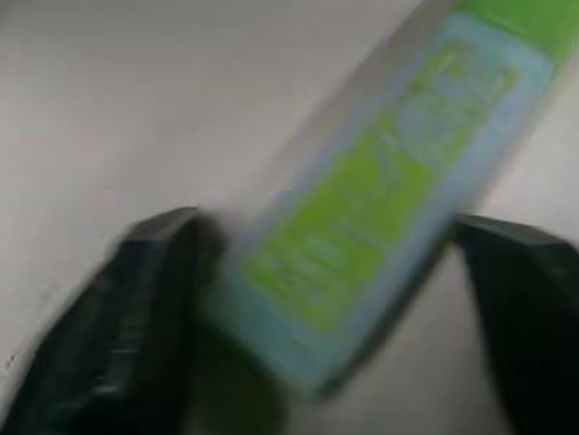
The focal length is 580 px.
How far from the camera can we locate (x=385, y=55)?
0.13 metres

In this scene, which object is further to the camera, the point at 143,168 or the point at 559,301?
the point at 143,168

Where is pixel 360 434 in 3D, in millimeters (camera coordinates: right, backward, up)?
(11, -93, -33)

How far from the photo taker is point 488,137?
0.11 meters

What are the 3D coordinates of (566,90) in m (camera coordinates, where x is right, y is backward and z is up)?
(0.060, -0.123, 0.027)

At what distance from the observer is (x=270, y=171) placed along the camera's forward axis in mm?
113

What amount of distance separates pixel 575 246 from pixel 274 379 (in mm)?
47

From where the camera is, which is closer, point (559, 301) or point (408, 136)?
point (559, 301)

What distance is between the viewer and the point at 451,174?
0.10m

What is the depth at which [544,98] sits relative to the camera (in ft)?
0.40

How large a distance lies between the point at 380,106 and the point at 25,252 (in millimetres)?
69

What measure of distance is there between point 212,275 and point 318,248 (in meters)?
0.02

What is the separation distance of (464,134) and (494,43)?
23mm

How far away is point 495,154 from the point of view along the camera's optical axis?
108 mm

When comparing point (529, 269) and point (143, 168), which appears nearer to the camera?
point (529, 269)

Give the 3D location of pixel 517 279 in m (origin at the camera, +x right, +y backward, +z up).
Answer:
(0.031, -0.081, -0.008)

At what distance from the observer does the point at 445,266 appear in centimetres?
10.2

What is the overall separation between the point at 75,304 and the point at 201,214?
40 mm

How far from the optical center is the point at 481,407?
95 mm

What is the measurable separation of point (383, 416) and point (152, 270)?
0.146 feet

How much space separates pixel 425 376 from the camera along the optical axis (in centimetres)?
9.7
